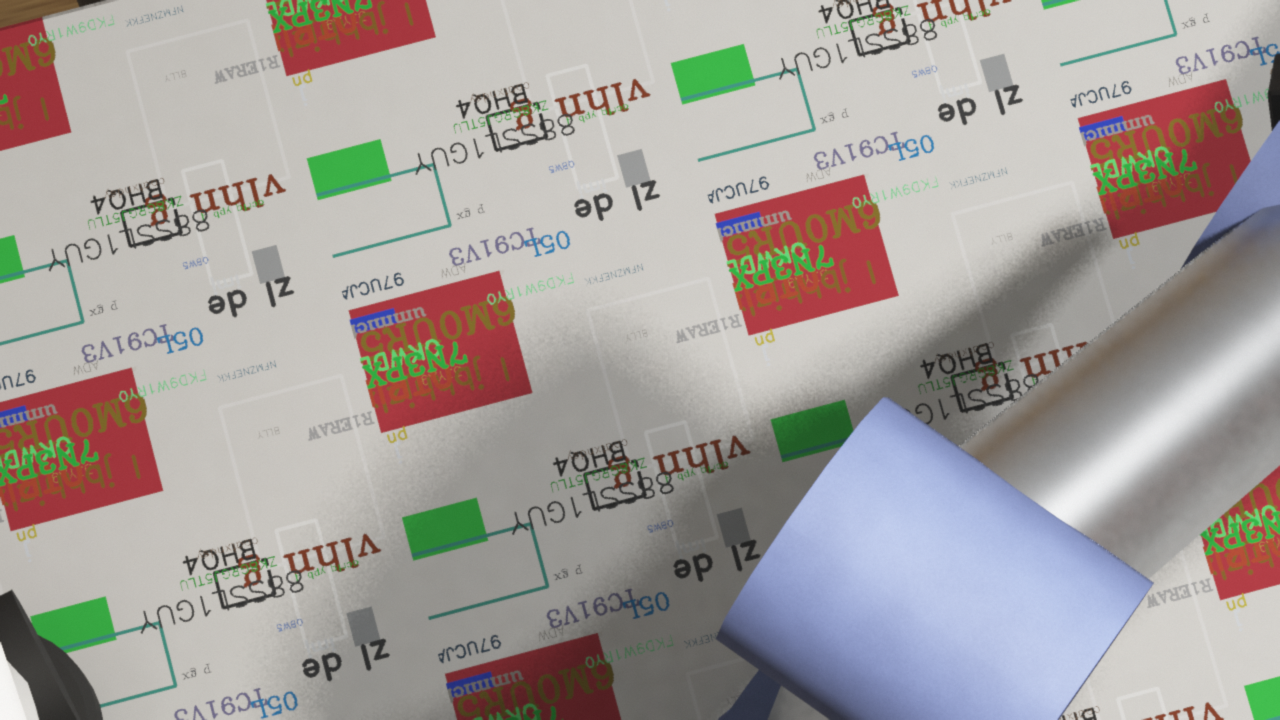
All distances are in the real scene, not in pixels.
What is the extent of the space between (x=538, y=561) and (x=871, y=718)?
51.4 cm

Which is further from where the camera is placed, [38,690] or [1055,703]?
[38,690]

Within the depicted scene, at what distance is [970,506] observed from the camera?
1.630 m

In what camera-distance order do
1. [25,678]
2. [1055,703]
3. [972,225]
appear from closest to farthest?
[1055,703] < [25,678] < [972,225]

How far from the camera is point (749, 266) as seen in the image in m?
2.160

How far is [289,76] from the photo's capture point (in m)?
2.176

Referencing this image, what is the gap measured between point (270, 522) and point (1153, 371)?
533 millimetres

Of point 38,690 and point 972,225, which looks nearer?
point 38,690

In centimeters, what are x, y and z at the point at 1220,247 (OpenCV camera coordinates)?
(20.4, -4.0, 179.9)

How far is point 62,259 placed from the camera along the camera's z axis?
2.160 metres

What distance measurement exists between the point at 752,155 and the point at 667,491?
149 mm

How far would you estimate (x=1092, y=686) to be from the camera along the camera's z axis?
2.125 metres

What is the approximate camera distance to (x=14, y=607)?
78.39 inches

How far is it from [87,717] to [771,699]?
310 millimetres

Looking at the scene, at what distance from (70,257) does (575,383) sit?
22.0 cm

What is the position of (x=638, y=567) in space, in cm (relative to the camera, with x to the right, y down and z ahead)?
(-0.1, 8.7, 213.5)

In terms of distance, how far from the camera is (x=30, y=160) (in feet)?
7.114

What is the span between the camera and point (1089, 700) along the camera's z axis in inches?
83.63

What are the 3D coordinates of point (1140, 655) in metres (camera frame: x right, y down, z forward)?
(0.208, 0.123, 2.128)

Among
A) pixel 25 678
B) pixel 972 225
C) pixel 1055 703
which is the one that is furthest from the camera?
pixel 972 225

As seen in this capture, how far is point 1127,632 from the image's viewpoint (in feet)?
6.987

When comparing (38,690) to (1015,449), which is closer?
(1015,449)
